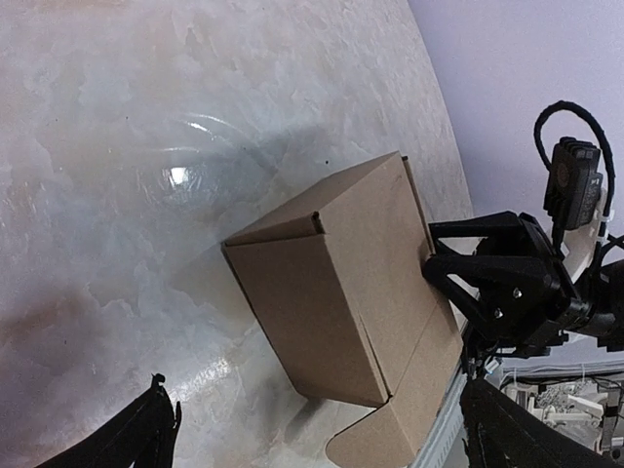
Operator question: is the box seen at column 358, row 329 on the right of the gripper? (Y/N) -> Y
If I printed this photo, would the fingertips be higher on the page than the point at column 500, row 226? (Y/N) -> N
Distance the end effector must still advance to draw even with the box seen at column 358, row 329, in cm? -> 5.1cm
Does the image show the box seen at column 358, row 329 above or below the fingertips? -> above
